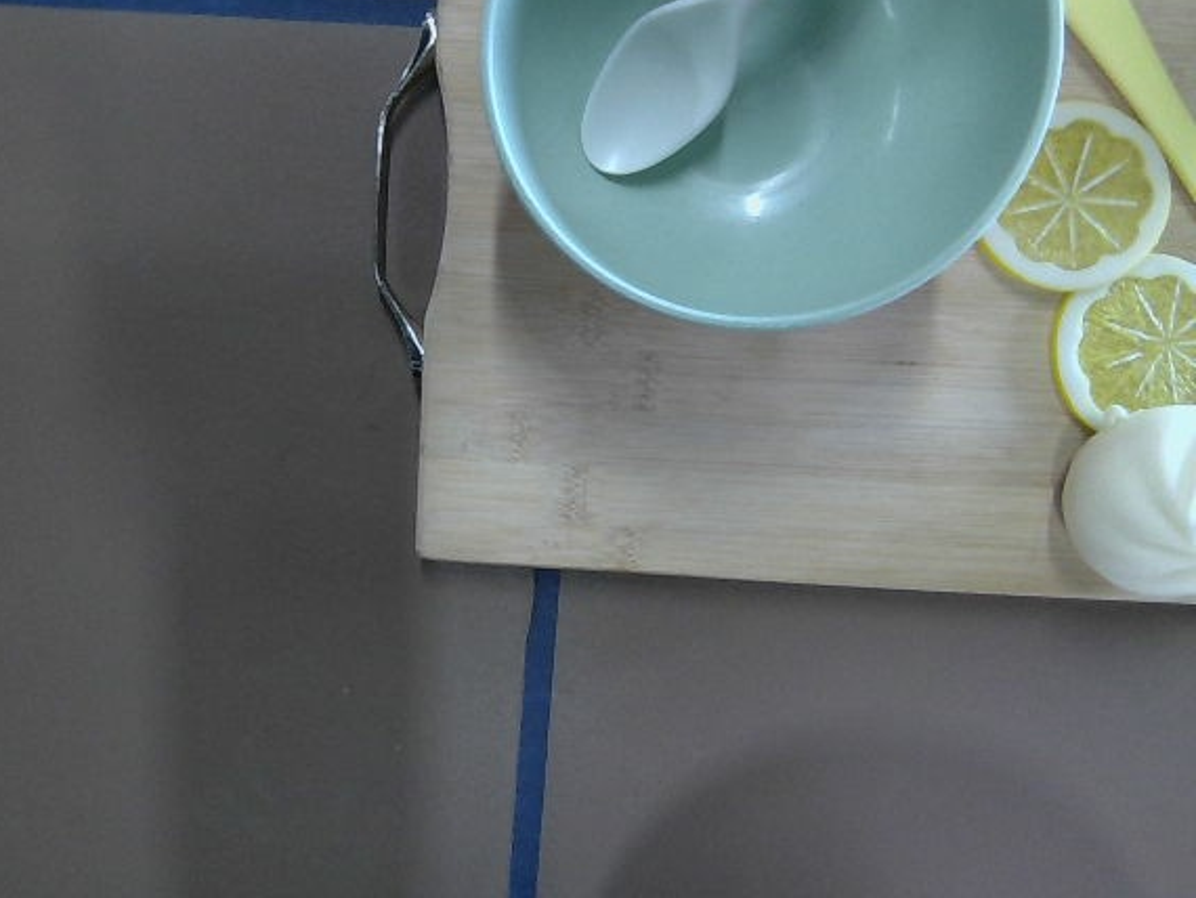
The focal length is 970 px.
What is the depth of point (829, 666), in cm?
33.1
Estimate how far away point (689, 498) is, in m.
0.32
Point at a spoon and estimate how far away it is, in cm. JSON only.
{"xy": [1100, 15], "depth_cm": 29.5}
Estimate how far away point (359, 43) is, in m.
0.32
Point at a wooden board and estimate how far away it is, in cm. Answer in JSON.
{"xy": [890, 447], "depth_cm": 31.4}
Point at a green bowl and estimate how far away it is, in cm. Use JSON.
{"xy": [882, 126], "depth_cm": 27.4}
